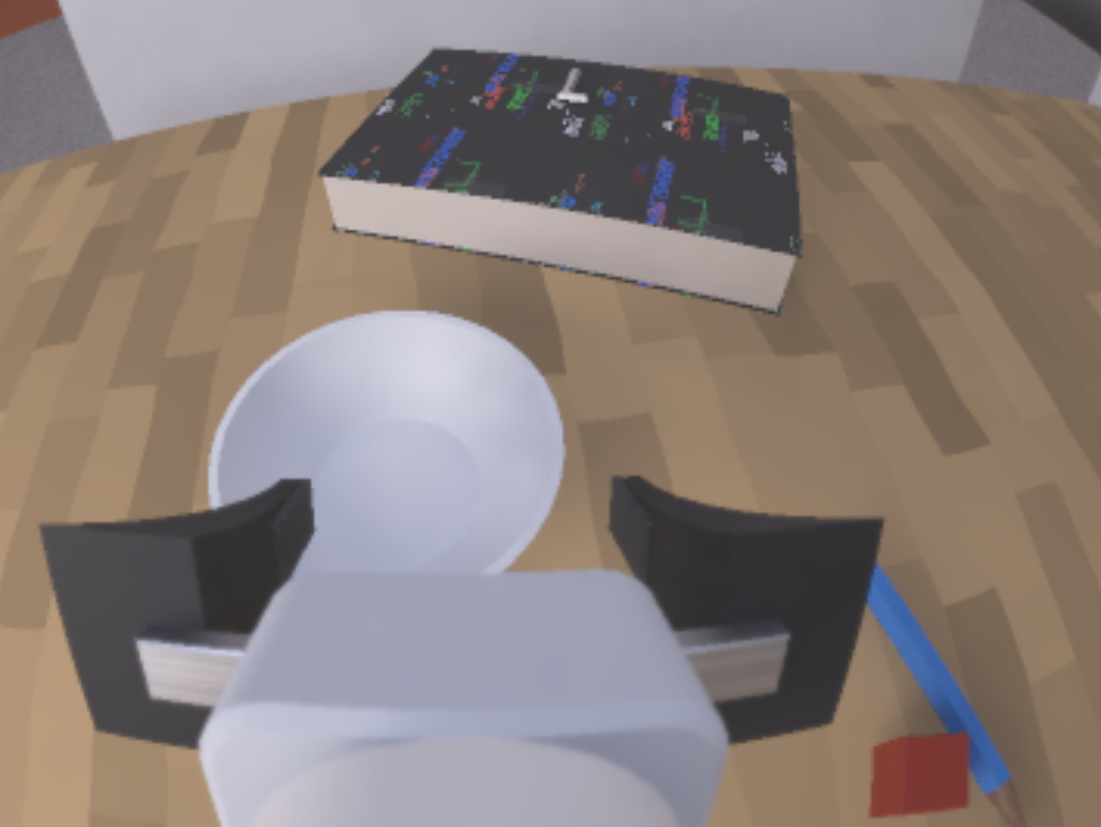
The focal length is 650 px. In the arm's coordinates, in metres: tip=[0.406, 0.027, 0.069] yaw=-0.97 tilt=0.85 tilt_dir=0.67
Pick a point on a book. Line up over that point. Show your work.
Book: pixel (583, 172)
Going straight down, the gripper lands at: (469, 548)
Gap right in the image ~ 0.052 m
Gap up in the image ~ 0.148 m
Image right, in the arm's axes = (cos(yaw), sin(yaw)) = (cos(-0.97), sin(-0.97)) = (0.565, -0.825)
Image up, in the arm's axes = (-sin(yaw), cos(yaw)) = (0.825, 0.565)
Move = gap right * image right + gap up * image up = 0.052 * (0.565, -0.825) + 0.148 * (0.825, 0.565) = (0.151, 0.041) m
Goal = tip + move = (0.406, 0.027) + (0.151, 0.041) = (0.557, 0.068) m
Distance to move = sqrt(0.151**2 + 0.041**2) = 0.156 m
Lined up to begin with (within 0.02 m)? 0.156 >= 0.02, so no
